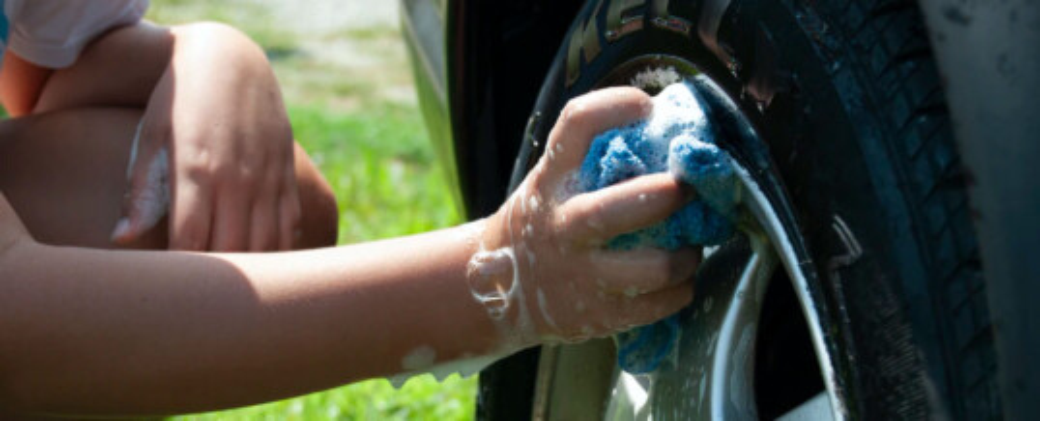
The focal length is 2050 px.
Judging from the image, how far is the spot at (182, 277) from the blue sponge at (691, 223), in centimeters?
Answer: 29cm
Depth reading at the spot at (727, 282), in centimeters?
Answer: 114cm
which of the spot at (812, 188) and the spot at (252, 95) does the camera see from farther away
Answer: the spot at (252, 95)
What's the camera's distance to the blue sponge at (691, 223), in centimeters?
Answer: 107cm
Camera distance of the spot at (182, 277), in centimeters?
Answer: 114cm
